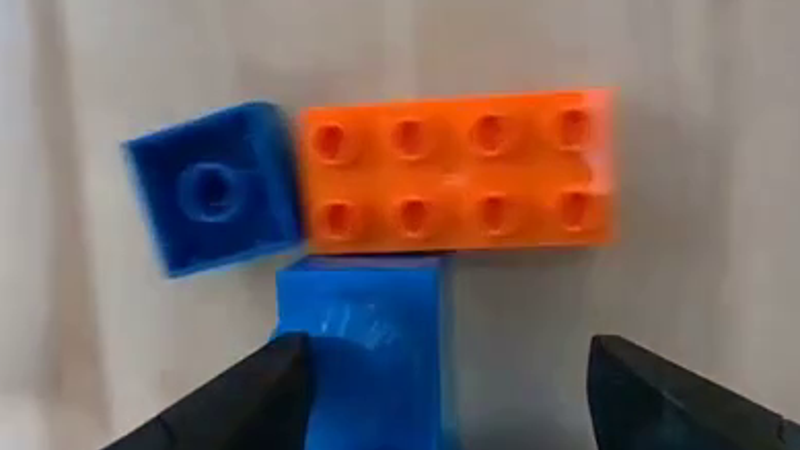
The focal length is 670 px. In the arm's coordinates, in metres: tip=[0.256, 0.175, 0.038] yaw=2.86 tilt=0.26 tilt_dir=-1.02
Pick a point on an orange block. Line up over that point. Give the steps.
Orange block: at (457, 169)
Spot straight below the gripper: (465, 341)
Error right in the picture ≈ -0.002 m
Error up in the picture ≈ 0.032 m
Picture right, in the arm's axes = (cos(yaw), sin(yaw)) = (cos(2.86), sin(2.86)) = (-0.961, 0.278)
Picture up, in the arm's axes = (-sin(yaw), cos(yaw)) = (-0.278, -0.961)
Move = error right · picture right + error up · picture up = -0.002 · (-0.961, 0.278) + 0.032 · (-0.278, -0.961) = (-0.007, -0.031) m
Goal = tip + move = (0.256, 0.175) + (-0.007, -0.031) = (0.249, 0.144) m
Distance to move = √((-0.007)² + (-0.031)²) = 0.032 m
Already lined up (within 0.02 m)? 0.032 ≥ 0.02, so no
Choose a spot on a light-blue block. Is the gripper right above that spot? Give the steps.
Light-blue block: at (365, 422)
Spot straight below the gripper: (465, 341)
Error right in the picture ≈ -0.015 m
Error up in the picture ≈ -0.010 m
Picture right, in the arm's axes = (cos(yaw), sin(yaw)) = (cos(2.86), sin(2.86)) = (-0.961, 0.278)
Picture up, in the arm's axes = (-sin(yaw), cos(yaw)) = (-0.278, -0.961)
Move = error right · picture right + error up · picture up = -0.015 · (-0.961, 0.278) + (-0.010) · (-0.278, -0.961) = (0.017, 0.005) m
Goal = tip + move = (0.256, 0.175) + (0.017, 0.005) = (0.273, 0.180) m
Distance to move = √(0.017² + 0.005²) = 0.018 m
Lined up (within 0.02 m)? 0.018 < 0.02, so yes
